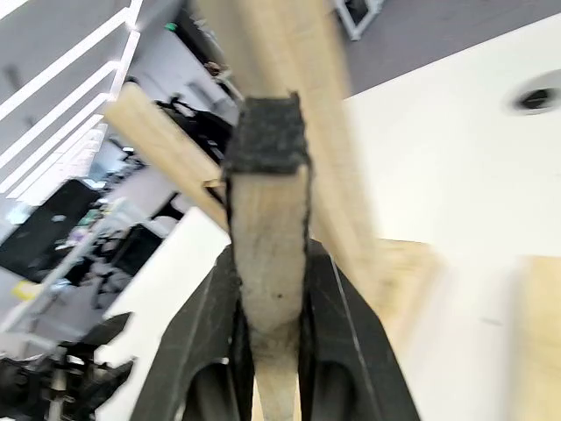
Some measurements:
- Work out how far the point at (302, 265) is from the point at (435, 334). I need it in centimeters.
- 17.6 cm.
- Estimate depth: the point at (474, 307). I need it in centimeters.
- 17.7 cm.
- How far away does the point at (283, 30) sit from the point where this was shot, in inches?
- 3.6 in.
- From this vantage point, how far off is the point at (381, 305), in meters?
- 0.190 m.
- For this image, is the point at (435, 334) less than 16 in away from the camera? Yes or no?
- Yes.
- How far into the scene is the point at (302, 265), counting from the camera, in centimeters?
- 5.5 cm.
